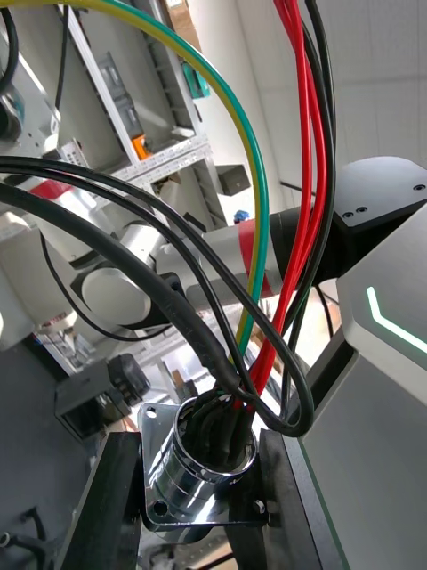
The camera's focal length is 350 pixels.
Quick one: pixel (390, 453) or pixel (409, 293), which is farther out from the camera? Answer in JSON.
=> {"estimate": "pixel (409, 293)"}
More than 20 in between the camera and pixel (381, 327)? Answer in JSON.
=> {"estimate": false}
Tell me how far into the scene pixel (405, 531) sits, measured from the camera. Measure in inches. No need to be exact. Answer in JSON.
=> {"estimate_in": 5}
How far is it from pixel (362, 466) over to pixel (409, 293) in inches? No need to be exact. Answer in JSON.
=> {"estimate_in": 3}
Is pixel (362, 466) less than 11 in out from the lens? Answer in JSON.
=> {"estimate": true}
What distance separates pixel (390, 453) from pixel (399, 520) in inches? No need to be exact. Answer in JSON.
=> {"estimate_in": 1}
